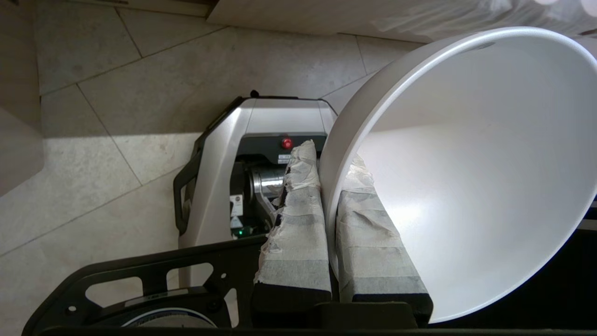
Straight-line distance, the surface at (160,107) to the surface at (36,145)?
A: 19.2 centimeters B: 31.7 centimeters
B
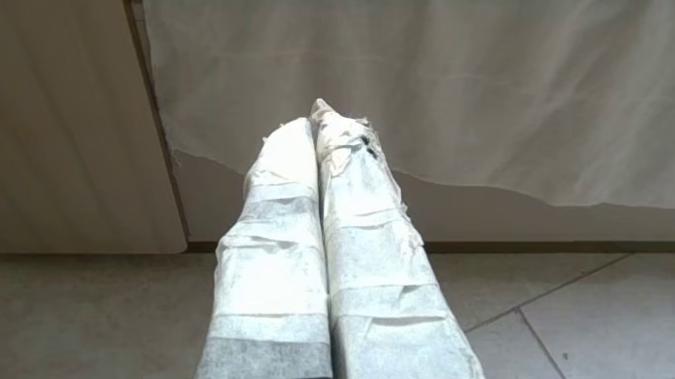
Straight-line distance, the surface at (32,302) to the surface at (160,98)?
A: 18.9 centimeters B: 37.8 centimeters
B
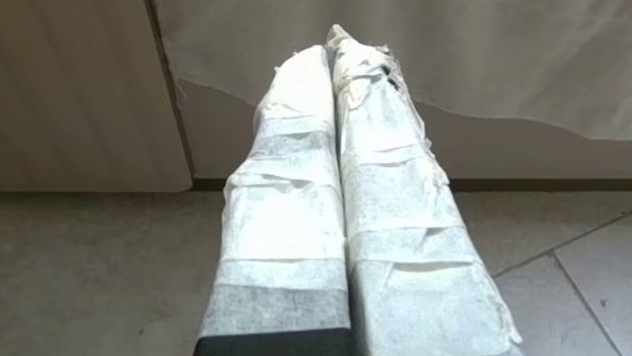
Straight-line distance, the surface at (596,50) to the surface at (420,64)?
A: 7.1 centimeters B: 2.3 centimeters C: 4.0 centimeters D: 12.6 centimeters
D
